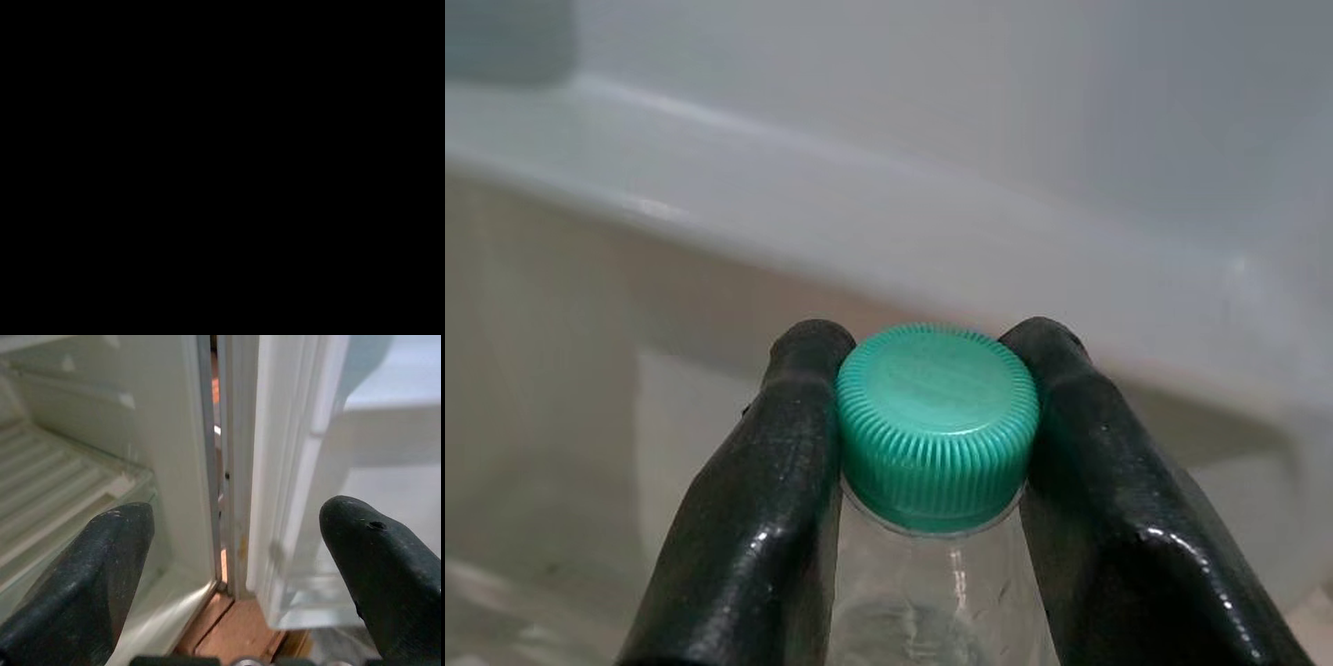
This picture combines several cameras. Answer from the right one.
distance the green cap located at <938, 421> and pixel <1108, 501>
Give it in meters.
0.023m

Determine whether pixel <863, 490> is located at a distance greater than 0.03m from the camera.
yes

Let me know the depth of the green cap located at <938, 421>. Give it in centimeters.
7.4cm

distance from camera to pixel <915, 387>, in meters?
0.079m

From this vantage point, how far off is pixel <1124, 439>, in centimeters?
6.5cm

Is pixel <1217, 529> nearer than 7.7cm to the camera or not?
yes

